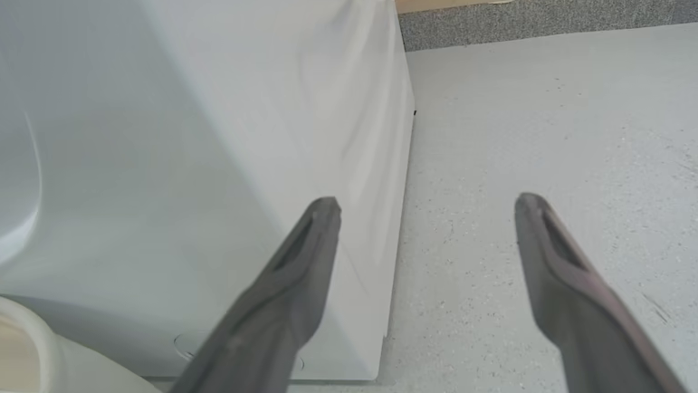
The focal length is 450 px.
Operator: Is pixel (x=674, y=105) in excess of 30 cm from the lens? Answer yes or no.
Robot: yes
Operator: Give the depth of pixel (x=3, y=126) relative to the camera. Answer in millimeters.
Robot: 255
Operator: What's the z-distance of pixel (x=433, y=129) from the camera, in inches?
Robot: 27.4
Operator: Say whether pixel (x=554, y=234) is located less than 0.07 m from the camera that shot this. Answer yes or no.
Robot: no
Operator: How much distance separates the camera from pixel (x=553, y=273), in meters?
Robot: 0.079
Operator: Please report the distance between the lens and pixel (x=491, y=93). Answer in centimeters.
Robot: 71.6
